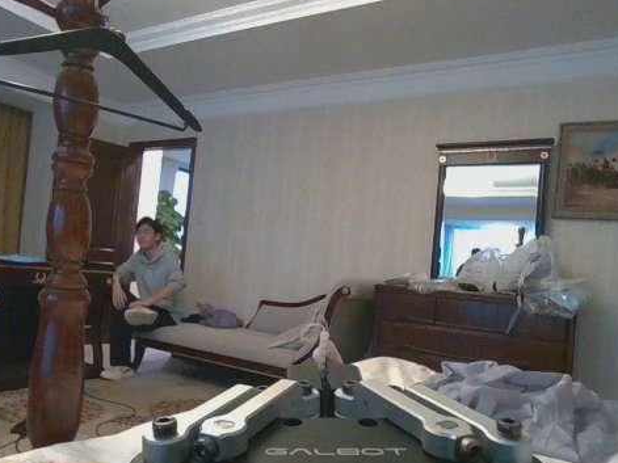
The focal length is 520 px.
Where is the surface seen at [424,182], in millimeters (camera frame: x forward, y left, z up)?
(3774, -835, 349)

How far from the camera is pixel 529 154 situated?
11.123ft

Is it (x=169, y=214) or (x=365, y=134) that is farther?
(x=169, y=214)

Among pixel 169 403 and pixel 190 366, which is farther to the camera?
pixel 190 366

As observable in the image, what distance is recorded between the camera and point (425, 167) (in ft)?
12.408

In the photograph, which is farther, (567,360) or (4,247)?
(4,247)

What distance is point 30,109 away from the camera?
5.301m

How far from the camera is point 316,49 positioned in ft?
12.098

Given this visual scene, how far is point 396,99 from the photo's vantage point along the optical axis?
395.7 centimetres

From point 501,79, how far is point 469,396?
307.0cm

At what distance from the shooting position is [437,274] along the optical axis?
3.593 m

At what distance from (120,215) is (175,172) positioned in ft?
2.510

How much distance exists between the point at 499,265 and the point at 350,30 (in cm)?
174.8

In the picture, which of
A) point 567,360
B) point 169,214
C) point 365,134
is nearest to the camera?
point 567,360

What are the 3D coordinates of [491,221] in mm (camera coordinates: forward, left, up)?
(3470, -1216, 68)

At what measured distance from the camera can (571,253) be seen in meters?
3.246

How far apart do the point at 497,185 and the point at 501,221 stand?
241 mm

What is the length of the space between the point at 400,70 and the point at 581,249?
5.895 feet

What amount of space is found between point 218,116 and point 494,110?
8.090ft

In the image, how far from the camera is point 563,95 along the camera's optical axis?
11.097ft

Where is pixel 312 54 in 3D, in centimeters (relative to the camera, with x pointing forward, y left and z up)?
(377.2, -2.7, 127.9)

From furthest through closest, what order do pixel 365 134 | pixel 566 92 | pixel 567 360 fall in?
1. pixel 365 134
2. pixel 566 92
3. pixel 567 360

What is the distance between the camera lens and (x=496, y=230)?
3.448 meters
